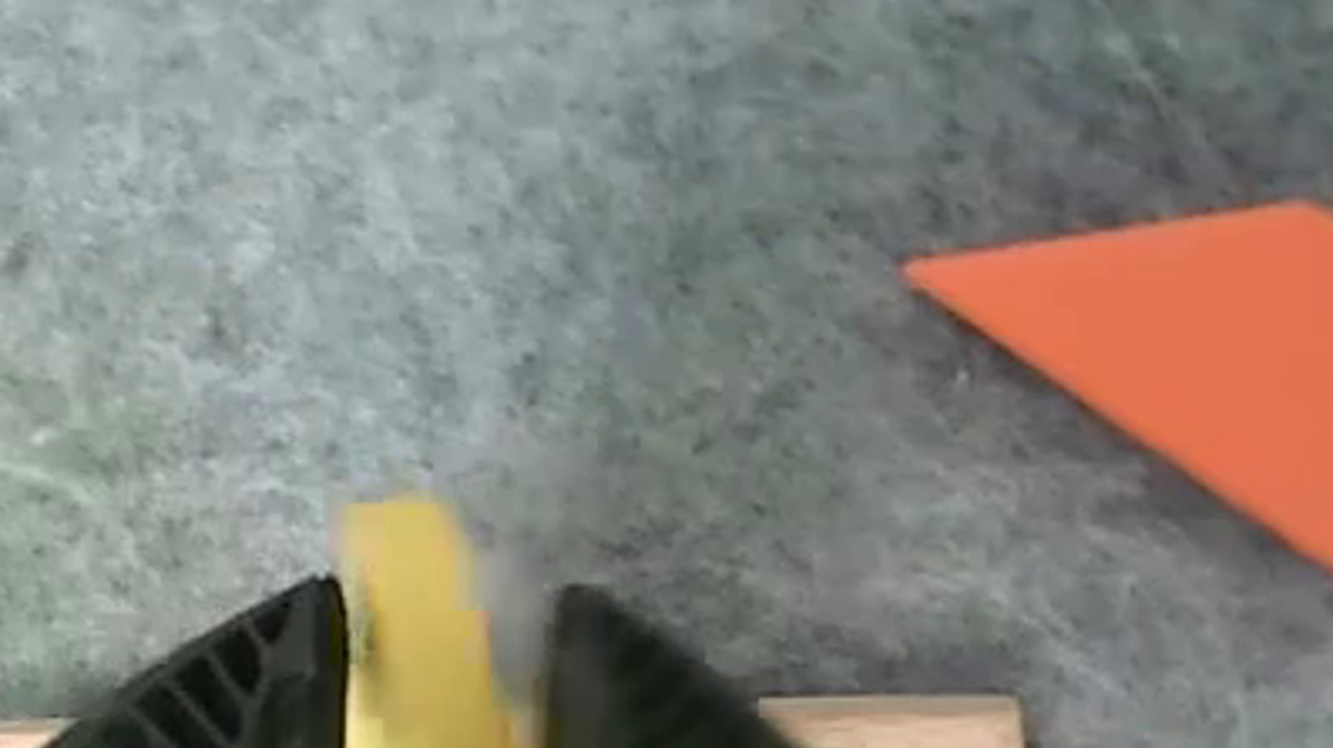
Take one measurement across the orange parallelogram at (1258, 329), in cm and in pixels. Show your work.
True span ≈ 2.6 cm
Endpoints: (1181, 469), (1326, 208)
Apparent span = √((1326 − 1181)² + (469 − 208)²) = 299 px
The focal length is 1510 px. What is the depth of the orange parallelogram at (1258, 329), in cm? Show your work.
Depth = focal length × true span ÷ apparent span = 1510 × 2.6 ÷ 299 = 13.1 cm
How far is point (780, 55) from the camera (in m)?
0.160
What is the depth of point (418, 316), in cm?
17.4
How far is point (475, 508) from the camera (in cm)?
17.2
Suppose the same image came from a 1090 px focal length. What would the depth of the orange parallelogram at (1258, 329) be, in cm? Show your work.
Depth = focal length × true span ÷ apparent span = 1090 × 2.6 ÷ 299 = 9.5 cm
